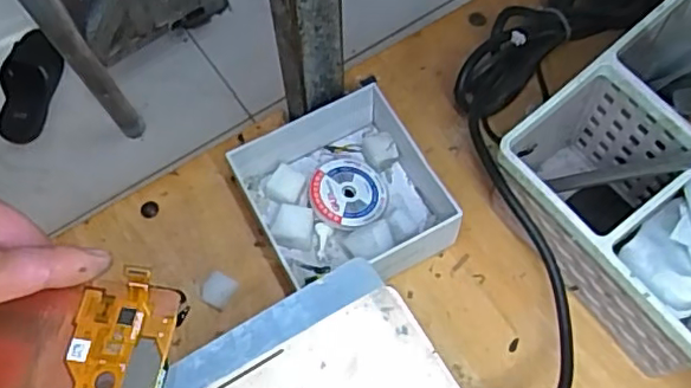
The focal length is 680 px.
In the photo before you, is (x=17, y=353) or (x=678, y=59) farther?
(x=678, y=59)

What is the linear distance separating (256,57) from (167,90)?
0.690ft

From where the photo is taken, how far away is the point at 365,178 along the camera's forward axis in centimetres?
42.3

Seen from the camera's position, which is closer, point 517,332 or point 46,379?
point 46,379

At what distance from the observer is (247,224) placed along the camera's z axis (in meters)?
0.428

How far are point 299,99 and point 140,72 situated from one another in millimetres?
1001

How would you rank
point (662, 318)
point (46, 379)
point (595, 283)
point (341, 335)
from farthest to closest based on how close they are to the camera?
point (595, 283), point (662, 318), point (341, 335), point (46, 379)

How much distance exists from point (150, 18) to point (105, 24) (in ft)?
0.266

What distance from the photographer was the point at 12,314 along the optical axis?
24.8 cm

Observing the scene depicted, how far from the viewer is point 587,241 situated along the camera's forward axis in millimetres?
335

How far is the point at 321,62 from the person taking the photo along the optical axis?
39.0 cm

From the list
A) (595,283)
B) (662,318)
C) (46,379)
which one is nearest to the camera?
(46,379)

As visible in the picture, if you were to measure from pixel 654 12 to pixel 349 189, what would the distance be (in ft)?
0.636

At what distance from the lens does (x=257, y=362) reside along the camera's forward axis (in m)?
0.257

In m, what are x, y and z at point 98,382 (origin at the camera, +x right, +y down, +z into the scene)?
(-0.084, 0.064, 0.231)

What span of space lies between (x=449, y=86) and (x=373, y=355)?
0.818ft

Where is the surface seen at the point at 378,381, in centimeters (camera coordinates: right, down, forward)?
(1.2, 7.0, 25.2)

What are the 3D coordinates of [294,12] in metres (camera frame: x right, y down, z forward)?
(-0.026, -0.092, 0.345)

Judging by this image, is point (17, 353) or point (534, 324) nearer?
point (17, 353)

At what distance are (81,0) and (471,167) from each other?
38.65 inches

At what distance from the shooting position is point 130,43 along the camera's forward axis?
112.7 centimetres

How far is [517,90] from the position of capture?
453 mm

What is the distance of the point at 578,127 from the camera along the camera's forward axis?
406 millimetres
